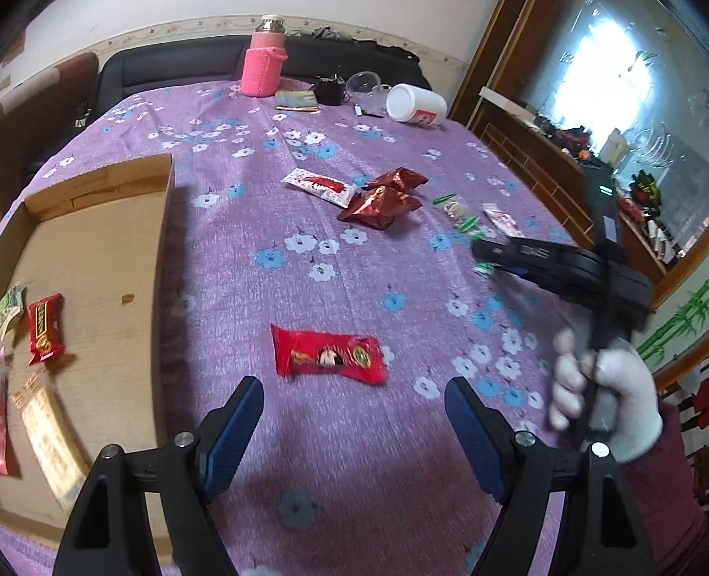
**Distance of the spot at x=234, y=141 from the lens?**
315 millimeters

**The spot at x=234, y=141 from the spot at x=277, y=420, distance?**
337 millimeters

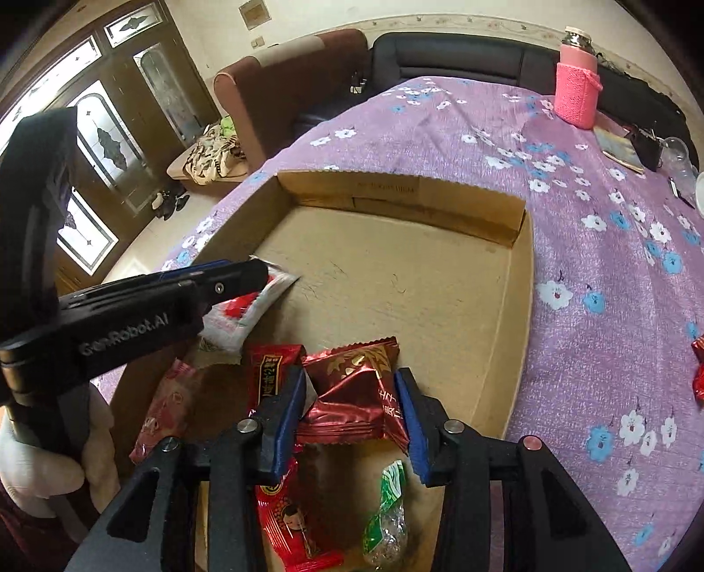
**Distance of the spot at x=262, y=84 from the lens?**
861 millimeters

**The spot at x=151, y=221 from the spot at x=424, y=371, distance?**
3163 millimeters

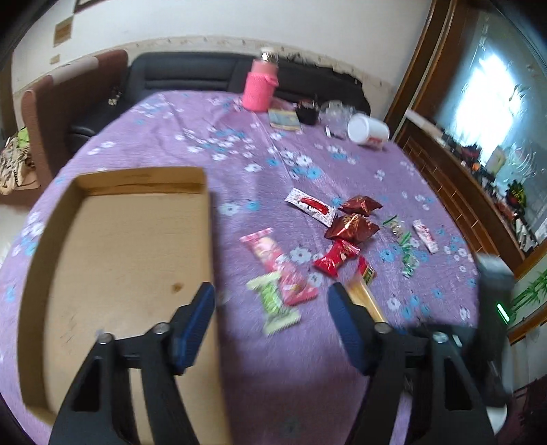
**Distance of the spot at x=317, y=55 from the lens?**
1186 millimeters

**The spot at x=137, y=203 from the spot at x=136, y=114, distance?**
341 millimeters

